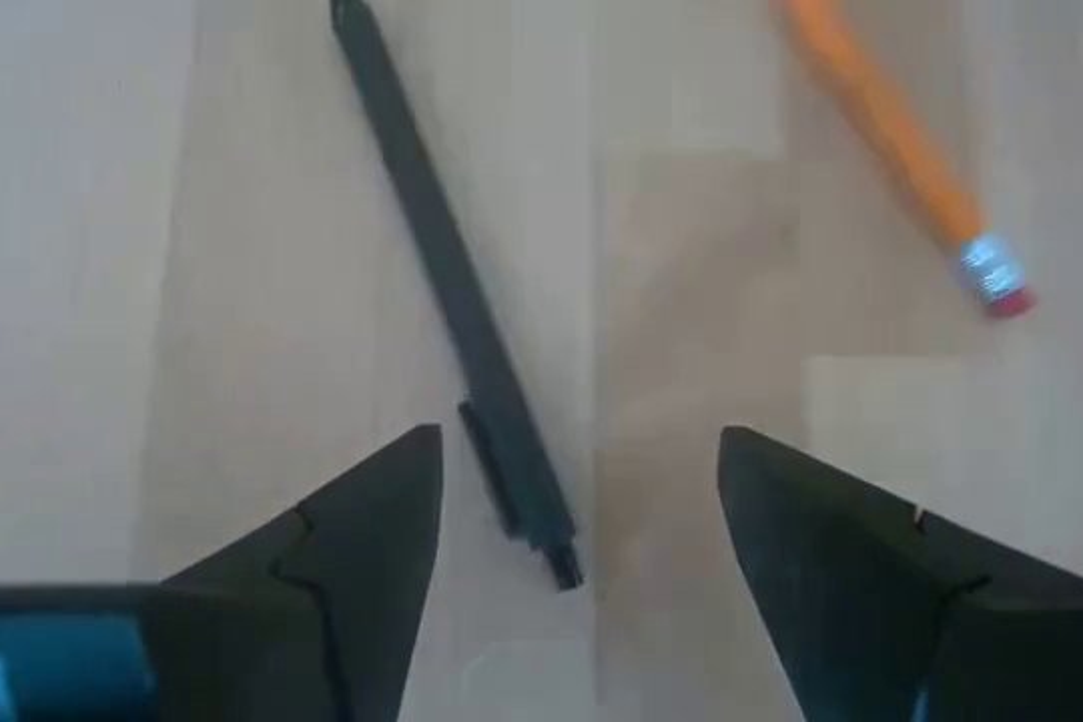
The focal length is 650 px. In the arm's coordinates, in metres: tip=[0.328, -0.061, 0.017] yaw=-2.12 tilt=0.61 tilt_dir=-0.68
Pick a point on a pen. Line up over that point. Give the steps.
Pen: pixel (454, 301)
Spot straight below the gripper: (552, 480)
Error right in the image ≈ -0.021 m
Error up in the image ≈ 0.036 m
Image right, in the arm's axes = (cos(yaw), sin(yaw)) = (cos(-2.12), sin(-2.12)) = (-0.522, -0.853)
Image up, in the arm's axes = (-sin(yaw), cos(yaw)) = (0.853, -0.522)
Move = error right × image right + error up × image up = -0.021 × (-0.522, -0.853) + 0.036 × (0.853, -0.522) = (0.042, -0.001) m
Target = tip + move = (0.328, -0.061) + (0.042, -0.001) = (0.370, -0.062) m
Distance to move = √(0.042² + (-0.001)²) = 0.042 m
Lined up to begin with (within 0.02 m)? 0.042 ≥ 0.02, so no
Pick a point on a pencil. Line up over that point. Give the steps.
Pencil: pixel (913, 161)
Spot straight below the gripper: (552, 480)
Error right in the image ≈ 0.090 m
Error up in the image ≈ 0.076 m
Image right, in the arm's axes = (cos(yaw), sin(yaw)) = (cos(-2.12), sin(-2.12)) = (-0.522, -0.853)
Image up, in the arm's axes = (-sin(yaw), cos(yaw)) = (0.853, -0.522)
Move = error right × image right + error up × image up = 0.090 × (-0.522, -0.853) + 0.076 × (0.853, -0.522) = (0.018, -0.116) m
Target = tip + move = (0.328, -0.061) + (0.018, -0.116) = (0.346, -0.177) m
Distance to move = √(0.018² + (-0.116)²) = 0.117 m
Lined up to begin with (within 0.02 m)? 0.117 ≥ 0.02, so no
